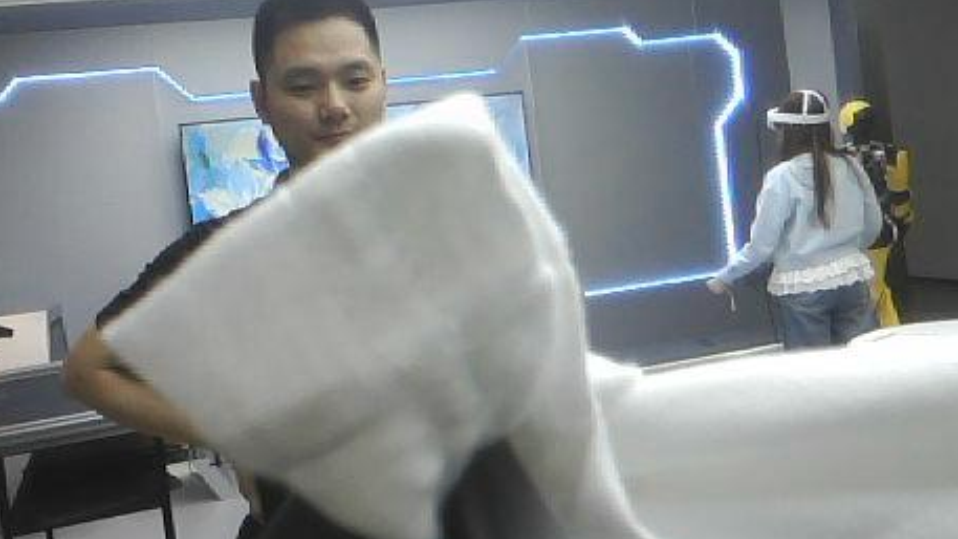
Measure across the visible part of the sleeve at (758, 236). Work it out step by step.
Physical size: about 37.3 cm
Endpoints: (738, 278), (785, 184)
Size in pixels = sqrt((785 - 738)^2 + (278 - 184)^2) = 105 px
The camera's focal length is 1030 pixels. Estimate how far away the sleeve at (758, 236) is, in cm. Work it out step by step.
Depth = focal length * physical size / size in pixels = 1030 * 37.3 / 105 = 365.9 cm
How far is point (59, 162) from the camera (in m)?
5.655
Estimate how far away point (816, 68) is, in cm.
598.3
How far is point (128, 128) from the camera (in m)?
5.723
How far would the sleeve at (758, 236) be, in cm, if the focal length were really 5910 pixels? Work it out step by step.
Depth = focal length * physical size / size in pixels = 5910 * 37.3 / 105 = 2099.5 cm
